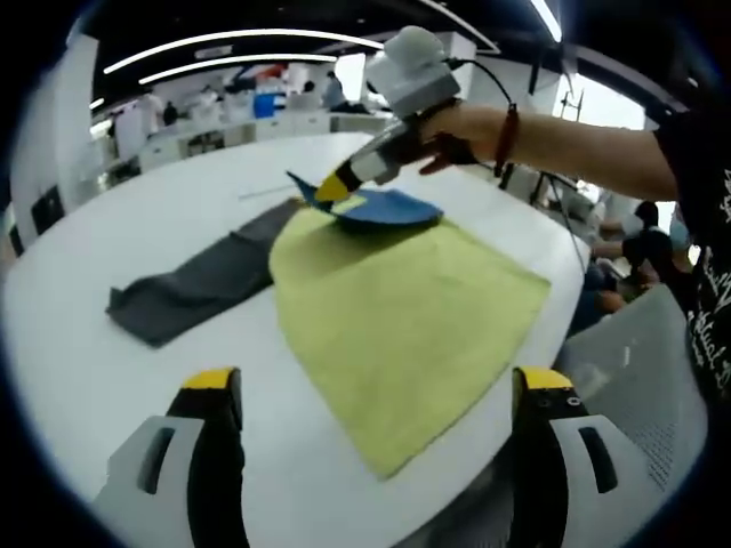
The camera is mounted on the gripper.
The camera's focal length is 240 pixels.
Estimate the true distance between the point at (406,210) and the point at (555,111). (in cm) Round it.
about 488 centimeters
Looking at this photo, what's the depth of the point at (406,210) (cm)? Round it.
about 45 centimeters
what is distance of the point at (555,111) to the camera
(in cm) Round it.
about 278 centimeters
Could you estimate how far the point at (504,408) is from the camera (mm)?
about 177 millimeters
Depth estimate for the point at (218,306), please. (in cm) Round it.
about 23 centimeters
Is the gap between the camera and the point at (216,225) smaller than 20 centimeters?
no
